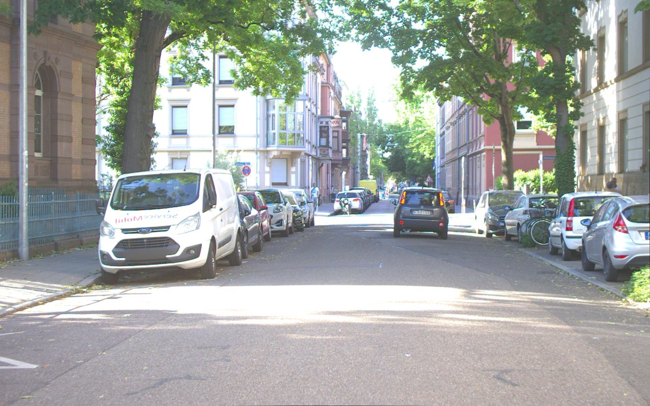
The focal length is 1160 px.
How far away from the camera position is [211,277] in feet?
66.9

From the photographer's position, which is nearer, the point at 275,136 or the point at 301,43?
the point at 301,43

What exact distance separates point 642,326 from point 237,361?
5604 millimetres

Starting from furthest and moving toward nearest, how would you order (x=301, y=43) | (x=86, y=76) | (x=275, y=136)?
1. (x=275, y=136)
2. (x=301, y=43)
3. (x=86, y=76)

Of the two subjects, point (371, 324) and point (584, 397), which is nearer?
point (584, 397)

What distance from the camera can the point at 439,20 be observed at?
4265 cm

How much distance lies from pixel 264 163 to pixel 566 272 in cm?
5350

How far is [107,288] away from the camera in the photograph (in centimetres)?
1902

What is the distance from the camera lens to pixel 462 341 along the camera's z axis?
11.4 metres

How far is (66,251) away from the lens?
25.3 meters

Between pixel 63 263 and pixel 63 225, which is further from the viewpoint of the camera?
pixel 63 225

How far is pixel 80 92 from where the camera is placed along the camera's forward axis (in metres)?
40.6

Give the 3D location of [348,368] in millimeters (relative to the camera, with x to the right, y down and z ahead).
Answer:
(212, 1400, 9612)

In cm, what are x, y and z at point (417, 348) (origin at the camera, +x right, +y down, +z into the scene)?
(88, 138, 1075)

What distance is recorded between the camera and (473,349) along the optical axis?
35.5 feet

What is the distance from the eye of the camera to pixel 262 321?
13.1 metres

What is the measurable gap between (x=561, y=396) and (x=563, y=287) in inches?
406

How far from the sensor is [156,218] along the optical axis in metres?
19.6

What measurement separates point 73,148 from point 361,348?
30.8m

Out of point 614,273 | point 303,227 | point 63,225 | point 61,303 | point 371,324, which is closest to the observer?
point 371,324

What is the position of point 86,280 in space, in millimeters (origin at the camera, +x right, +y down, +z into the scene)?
(-3974, 1364, 19503)

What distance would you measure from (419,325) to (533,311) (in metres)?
2.41

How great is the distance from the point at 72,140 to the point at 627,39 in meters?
19.0
